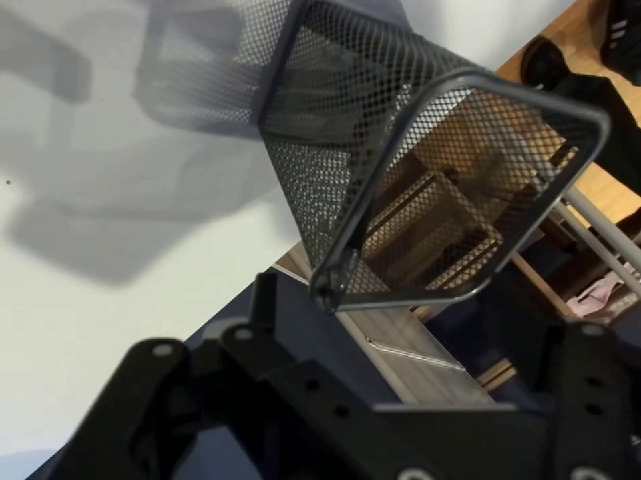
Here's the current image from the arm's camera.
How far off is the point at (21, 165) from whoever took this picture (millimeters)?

211 millimeters.

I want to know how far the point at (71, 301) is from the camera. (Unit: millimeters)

275 millimeters.

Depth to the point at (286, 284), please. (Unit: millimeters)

1345 millimeters.

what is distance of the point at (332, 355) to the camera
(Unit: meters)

1.213 meters.

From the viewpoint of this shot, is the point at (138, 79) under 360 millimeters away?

Yes.

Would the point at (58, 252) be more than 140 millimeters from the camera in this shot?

Yes.

